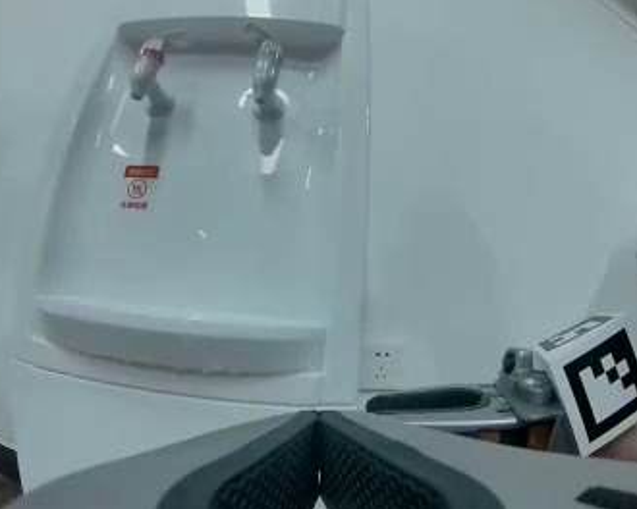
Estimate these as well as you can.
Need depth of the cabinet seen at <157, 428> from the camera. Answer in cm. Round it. 18cm
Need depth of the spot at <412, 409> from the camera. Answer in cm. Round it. 21cm
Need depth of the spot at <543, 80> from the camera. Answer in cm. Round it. 67cm
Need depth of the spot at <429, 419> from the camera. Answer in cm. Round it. 17cm
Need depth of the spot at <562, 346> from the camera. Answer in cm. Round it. 15cm
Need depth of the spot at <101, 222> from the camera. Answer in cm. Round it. 22cm
